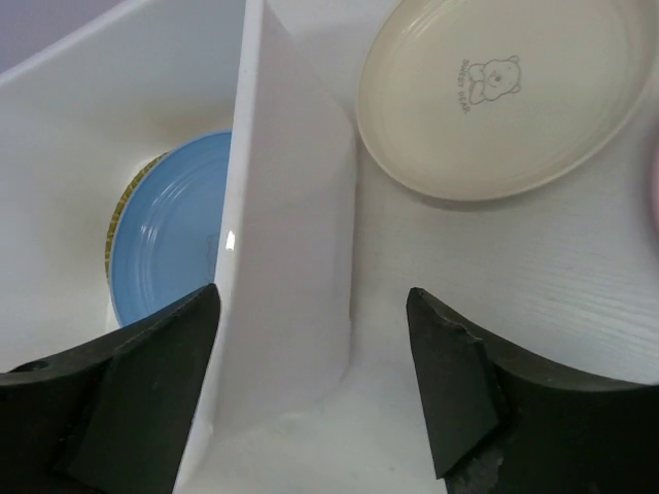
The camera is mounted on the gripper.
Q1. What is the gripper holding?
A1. The gripper's jaws are open and it isn't holding anything.

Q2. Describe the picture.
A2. An open two-jawed gripper is above a white surface, with a blue plate inside a white bin on the left and a cream plate with a bear drawing outside it on the right.

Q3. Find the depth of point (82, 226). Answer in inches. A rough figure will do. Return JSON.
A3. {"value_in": 17}

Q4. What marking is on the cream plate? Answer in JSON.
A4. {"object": "cream plate", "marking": "small line drawing of a bear with lettering beside it"}

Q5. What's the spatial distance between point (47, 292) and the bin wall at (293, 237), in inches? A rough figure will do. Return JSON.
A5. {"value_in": 13}

